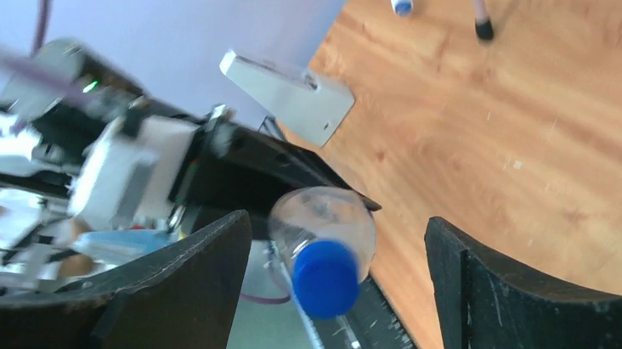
Which way does the cap @ [326, 284] have to go in the picture to reach the bottle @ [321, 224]? Up or down? Up
Would you say the cap @ [326, 284] is wider than 0.51 inches? Yes
